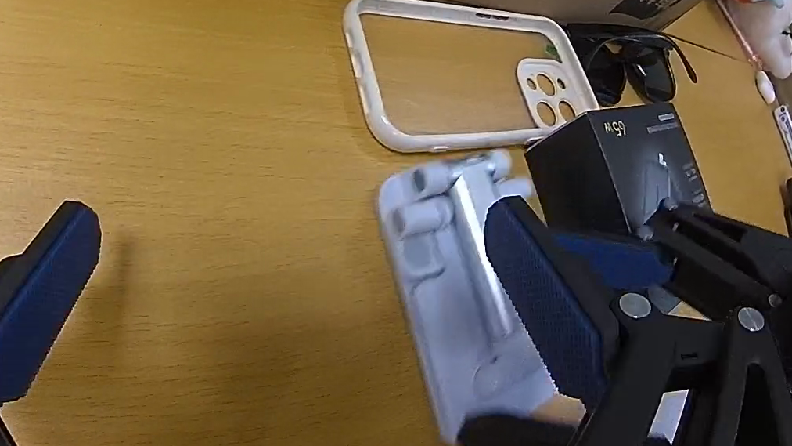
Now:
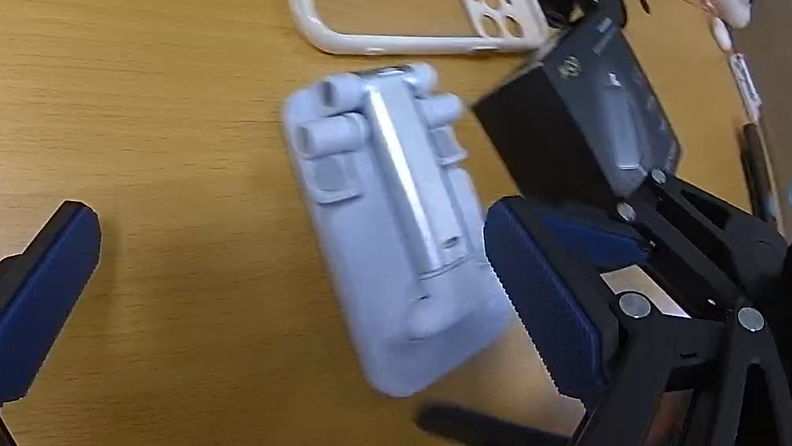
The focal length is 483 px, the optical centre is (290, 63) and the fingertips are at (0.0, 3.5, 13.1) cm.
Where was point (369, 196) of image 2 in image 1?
[450, 271]
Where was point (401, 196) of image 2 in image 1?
[478, 270]
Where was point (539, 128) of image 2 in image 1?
[580, 182]
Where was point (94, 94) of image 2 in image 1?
[170, 193]
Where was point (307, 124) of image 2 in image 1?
[401, 207]
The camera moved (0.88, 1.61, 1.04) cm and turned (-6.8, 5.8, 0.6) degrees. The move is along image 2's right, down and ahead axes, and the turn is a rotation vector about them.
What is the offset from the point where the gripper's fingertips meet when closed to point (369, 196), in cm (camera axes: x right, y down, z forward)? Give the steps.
In image 1: (450, 271)
Lens distortion: too large to triangulate
Estimated depth ≈ 14.8 cm
Right of the camera = (x - centre x) · depth / focal length = (369 - 290) · 14.8 / 483 = 2.4 cm
Down from the camera = (y - centre y) · depth / focal length = (196 - 63) · 14.8 / 483 = 4.1 cm
Offset = (right, down, depth) - fingertips = (2.4, 4.1, 14.8) - (0.0, 3.5, 13.1) = (2.4, 0.6, 1.7) cm
Would closing now pinch that exact spot? maybe
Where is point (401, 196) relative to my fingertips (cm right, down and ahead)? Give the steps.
In image 1: (478, 270)
Lens distortion: too large to triangulate
Estimated depth ≈ 14.4 cm
Right of the camera ≈ 3.5 cm
Down from the camera ≈ 4.2 cm
Offset = (right, down, depth) - fingertips = (3.5, 4.2, 14.4) - (0.0, 3.5, 13.1) = (3.5, 0.7, 1.3) cm
Would closing now pinch that exact spot? maybe
